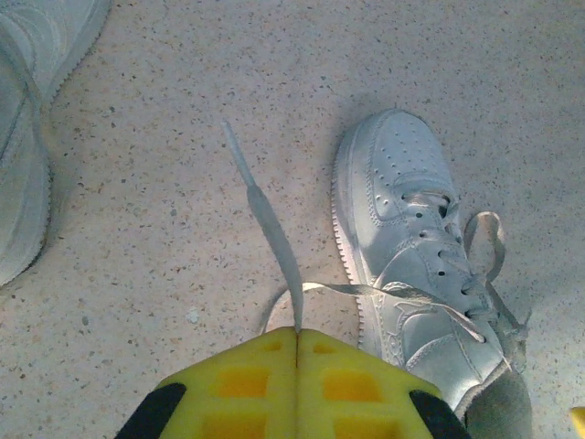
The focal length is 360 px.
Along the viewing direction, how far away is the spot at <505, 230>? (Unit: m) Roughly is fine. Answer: Around 0.34 m.
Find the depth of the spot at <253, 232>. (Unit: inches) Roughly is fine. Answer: Around 10 in.
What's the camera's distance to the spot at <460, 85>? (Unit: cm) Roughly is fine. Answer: About 36 cm.
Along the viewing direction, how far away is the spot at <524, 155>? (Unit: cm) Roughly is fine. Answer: Its depth is about 37 cm.
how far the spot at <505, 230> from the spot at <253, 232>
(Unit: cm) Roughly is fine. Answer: That's roughly 25 cm.
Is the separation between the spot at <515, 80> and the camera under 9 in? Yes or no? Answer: no
